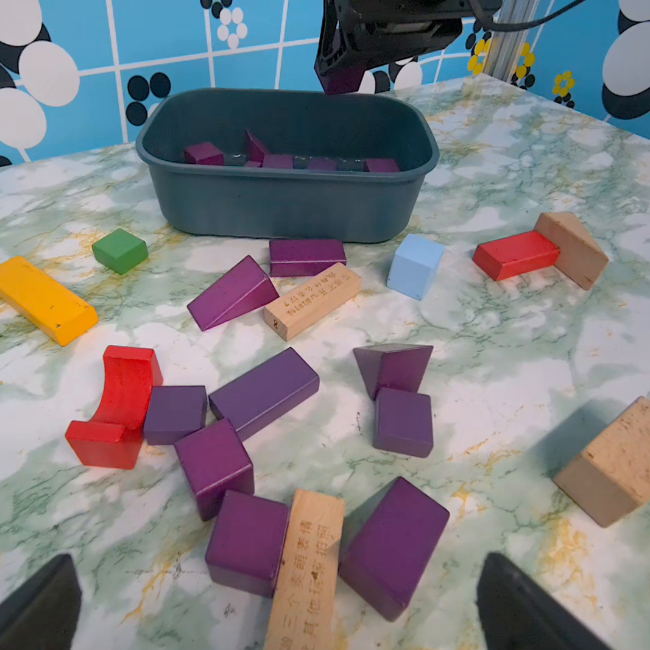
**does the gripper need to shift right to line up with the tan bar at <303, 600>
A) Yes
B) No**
A

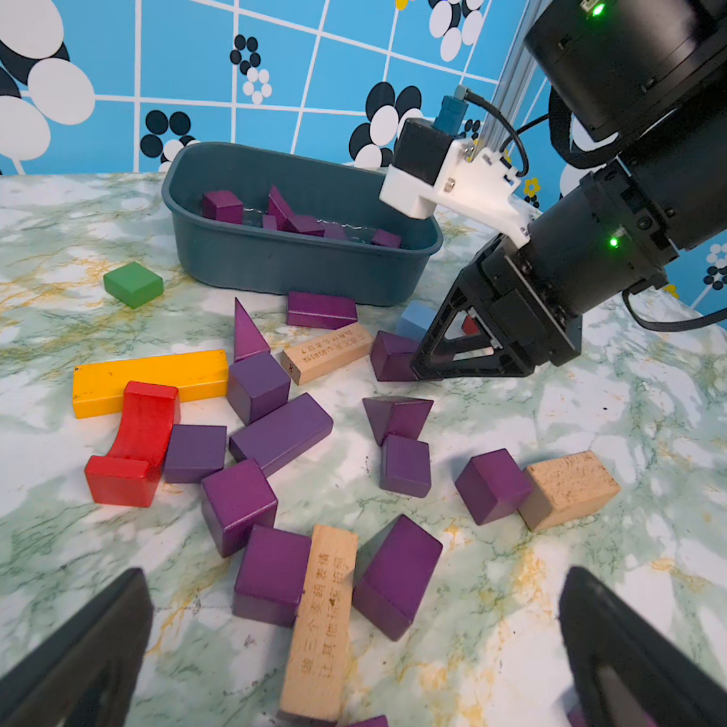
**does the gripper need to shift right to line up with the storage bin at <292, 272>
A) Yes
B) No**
B

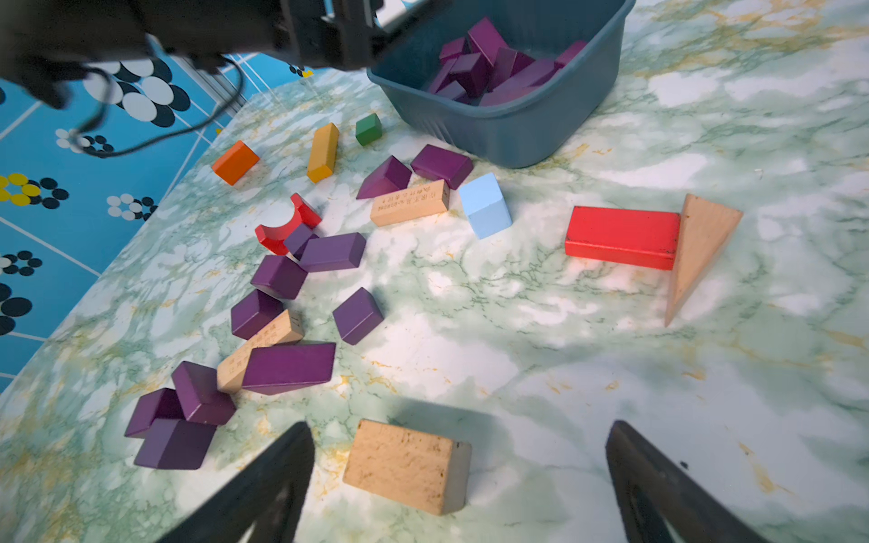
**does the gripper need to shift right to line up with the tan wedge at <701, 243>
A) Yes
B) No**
A

